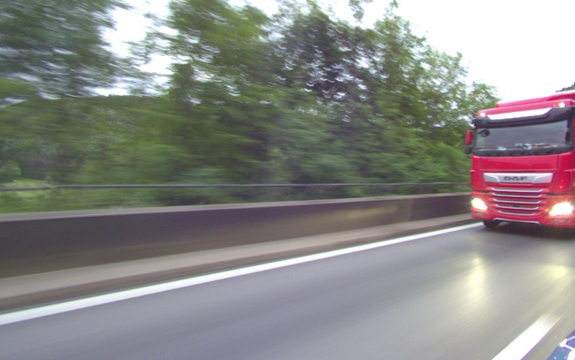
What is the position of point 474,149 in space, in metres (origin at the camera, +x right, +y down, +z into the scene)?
(5.64, -0.88, 10.36)

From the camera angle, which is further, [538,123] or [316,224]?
[538,123]

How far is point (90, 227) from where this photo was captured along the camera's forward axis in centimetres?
493

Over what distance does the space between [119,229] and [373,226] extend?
6.18 meters

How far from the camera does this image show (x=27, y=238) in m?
4.48

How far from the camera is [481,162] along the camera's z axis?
980cm

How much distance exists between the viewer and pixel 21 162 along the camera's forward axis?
24046 mm

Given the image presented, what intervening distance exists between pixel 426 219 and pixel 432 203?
64 centimetres

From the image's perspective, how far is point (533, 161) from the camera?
8803 millimetres

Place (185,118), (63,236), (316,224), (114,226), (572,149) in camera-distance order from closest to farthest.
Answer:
(63,236)
(114,226)
(316,224)
(572,149)
(185,118)

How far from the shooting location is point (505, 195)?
30.7 ft

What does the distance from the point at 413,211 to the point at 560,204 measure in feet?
11.5

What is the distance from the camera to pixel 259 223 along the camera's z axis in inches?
265

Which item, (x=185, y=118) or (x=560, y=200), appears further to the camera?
(x=185, y=118)

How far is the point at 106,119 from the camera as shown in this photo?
30.0m

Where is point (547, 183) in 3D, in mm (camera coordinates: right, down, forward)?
(6498, 78, 8573)

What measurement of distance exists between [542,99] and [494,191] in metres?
2.59

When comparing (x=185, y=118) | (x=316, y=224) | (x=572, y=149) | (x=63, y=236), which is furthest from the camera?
(x=185, y=118)

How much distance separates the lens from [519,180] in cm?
903

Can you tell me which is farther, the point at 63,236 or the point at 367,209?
the point at 367,209

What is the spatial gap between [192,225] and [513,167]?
8357 millimetres

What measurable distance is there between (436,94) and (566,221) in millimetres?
34878

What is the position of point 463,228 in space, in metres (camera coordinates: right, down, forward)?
(5.16, 1.35, 10.11)
